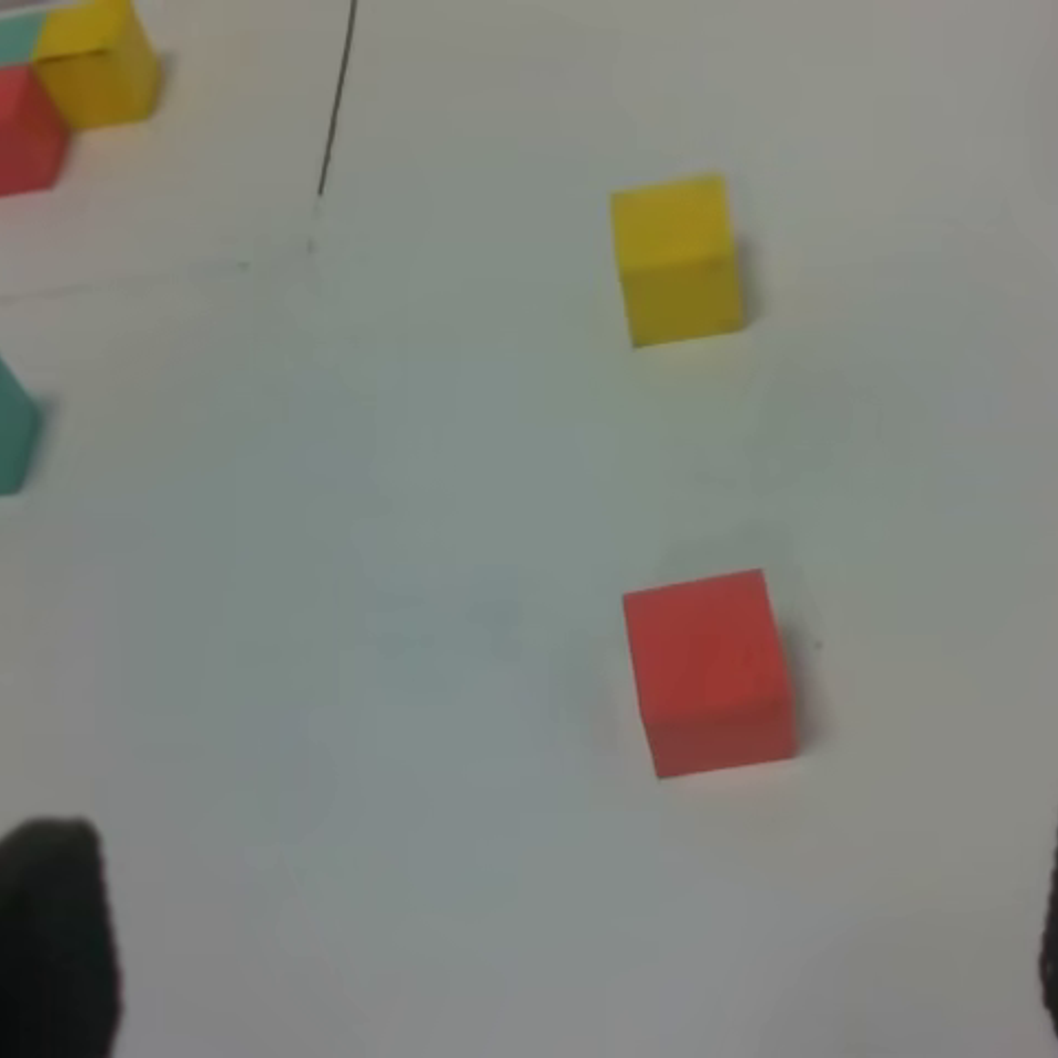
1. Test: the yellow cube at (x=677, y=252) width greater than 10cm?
nope
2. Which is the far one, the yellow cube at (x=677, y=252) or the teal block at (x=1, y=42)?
the teal block
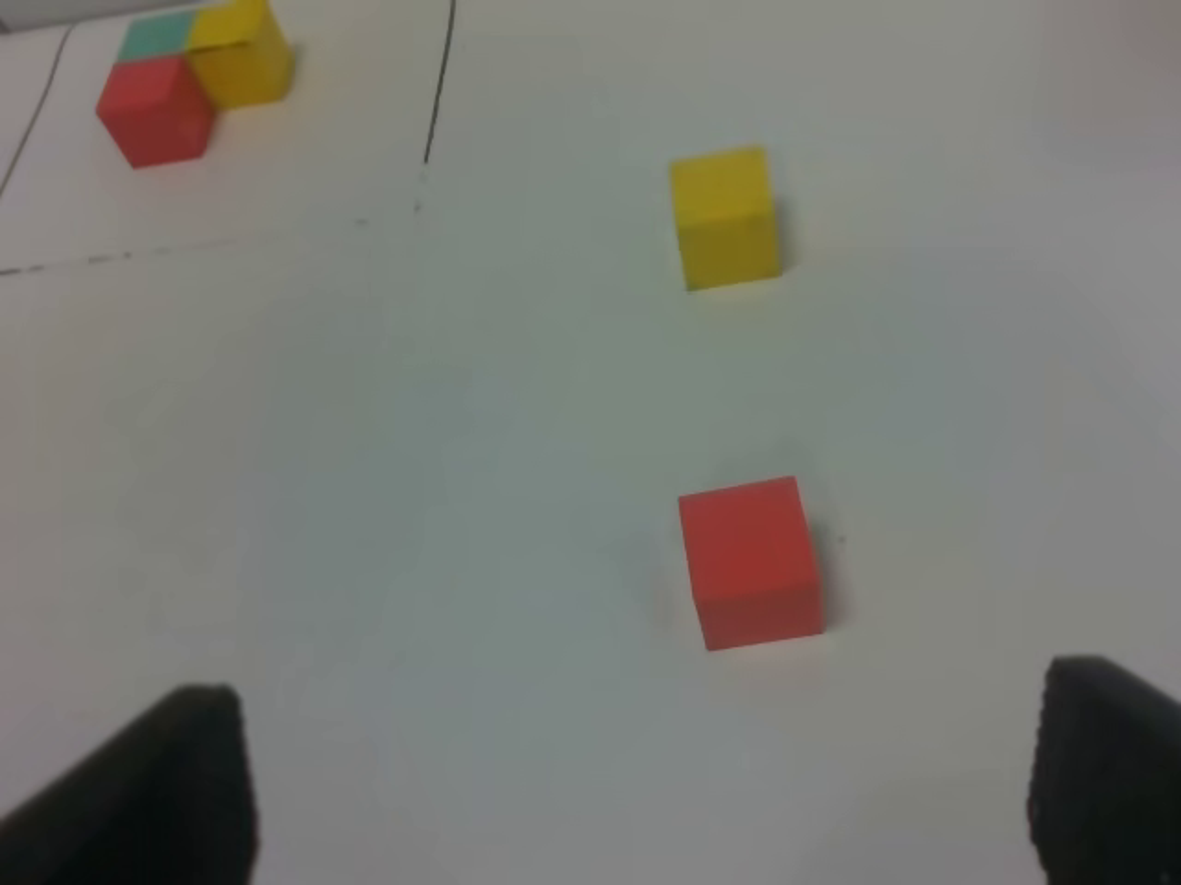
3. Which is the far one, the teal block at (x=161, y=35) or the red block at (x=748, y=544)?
the teal block
